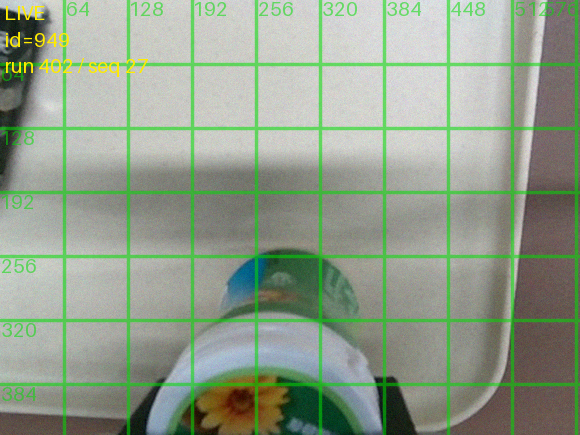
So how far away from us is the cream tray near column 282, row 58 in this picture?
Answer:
about 7.4 inches
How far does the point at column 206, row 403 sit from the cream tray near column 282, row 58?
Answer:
about 4.6 inches
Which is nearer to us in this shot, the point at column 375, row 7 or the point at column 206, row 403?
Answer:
the point at column 206, row 403
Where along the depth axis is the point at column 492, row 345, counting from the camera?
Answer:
about 7.9 inches
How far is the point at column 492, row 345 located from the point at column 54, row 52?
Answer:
about 7.6 inches
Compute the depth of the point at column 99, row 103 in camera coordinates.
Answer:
about 7.8 inches
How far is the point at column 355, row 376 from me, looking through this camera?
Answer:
about 4.9 inches
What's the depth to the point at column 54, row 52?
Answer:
about 7.7 inches
